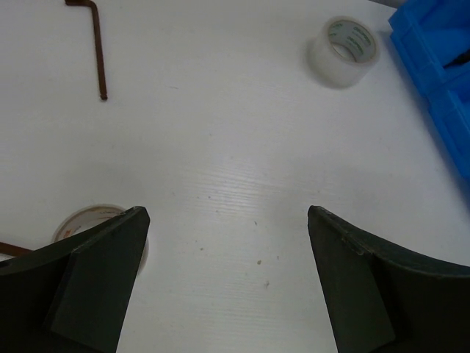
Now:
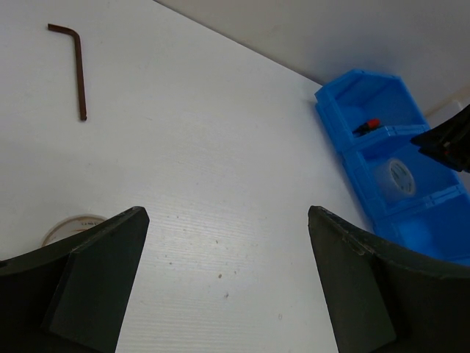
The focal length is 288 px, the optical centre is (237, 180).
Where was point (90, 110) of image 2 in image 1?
[111, 88]
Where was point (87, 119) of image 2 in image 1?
[108, 98]
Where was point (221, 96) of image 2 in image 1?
[260, 47]
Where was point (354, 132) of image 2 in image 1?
[448, 64]
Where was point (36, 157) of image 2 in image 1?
[60, 146]
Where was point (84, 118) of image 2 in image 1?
[105, 97]
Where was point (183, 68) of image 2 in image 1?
[212, 19]
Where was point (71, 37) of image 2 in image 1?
[89, 9]
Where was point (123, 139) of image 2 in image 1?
[146, 115]
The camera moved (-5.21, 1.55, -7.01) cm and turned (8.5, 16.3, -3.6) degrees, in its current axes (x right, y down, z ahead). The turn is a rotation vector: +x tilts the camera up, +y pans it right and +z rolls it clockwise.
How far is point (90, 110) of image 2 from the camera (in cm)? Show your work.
In image 1: (111, 88)
Lens distortion: small
With the camera's turn undone = (111, 88) rotated by (-8.5, -16.3, 3.6) degrees = (11, 110)
Shift in x = 11 − 90 = -79 px
Pixels from centre = 11 − 237 = -226 px
Depth = (focal length × move right − pixels from centre × move ahead) / shift = (288 × (-5.21) − (-226) × (-7.01)) / (-79) = (-1500.48 − 1584.26) / (-79) = -3084.74 / (-79) = 39.0 cm
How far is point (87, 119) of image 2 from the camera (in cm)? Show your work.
In image 1: (108, 98)
Lens distortion: small
With the camera's turn undone = (108, 98) rotated by (-8.5, -16.3, 3.6) degrees = (5, 120)
Shift in x = 5 − 87 = -82 px
Pixels from centre = 5 − 237 = -232 px
Depth = (focal length × move right − pixels from centre × move ahead) / shift = (288 × (-5.21) − (-232) × (-7.01)) / (-82) = (-1500.48 − 1626.32) / (-82) = -3126.8 / (-82) = 38.1 cm
